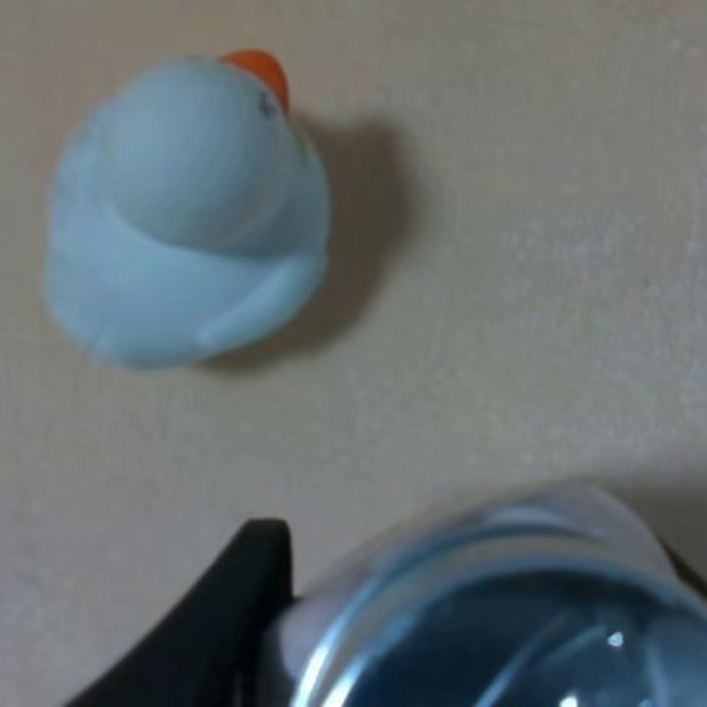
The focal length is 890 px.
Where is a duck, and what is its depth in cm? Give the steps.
Location: (187, 214)
Endpoints: (187, 59), (187, 364)
Size in pixels = 364 - 59 = 305 px
True size ≈ 5.2 cm
Depth = focal length × true size / size in pixels = 890 × 5.2 / 305 = 15.2 cm
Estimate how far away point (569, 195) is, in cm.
17.6
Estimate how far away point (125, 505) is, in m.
0.17
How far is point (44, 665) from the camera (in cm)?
17.5
